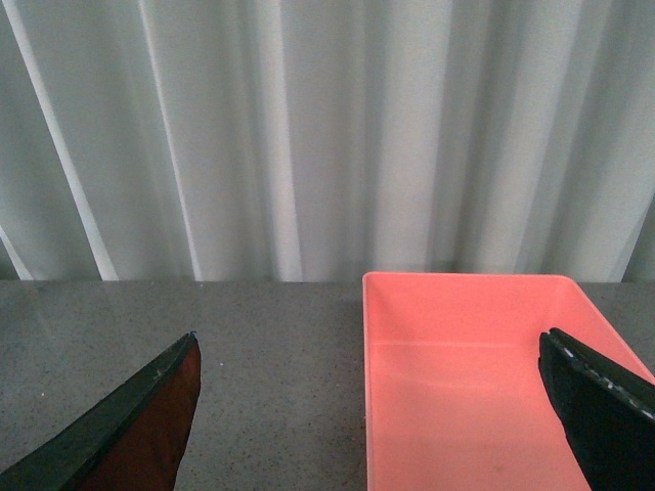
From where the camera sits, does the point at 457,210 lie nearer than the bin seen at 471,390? no
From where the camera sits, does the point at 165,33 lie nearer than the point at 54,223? yes
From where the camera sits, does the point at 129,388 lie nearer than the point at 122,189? yes
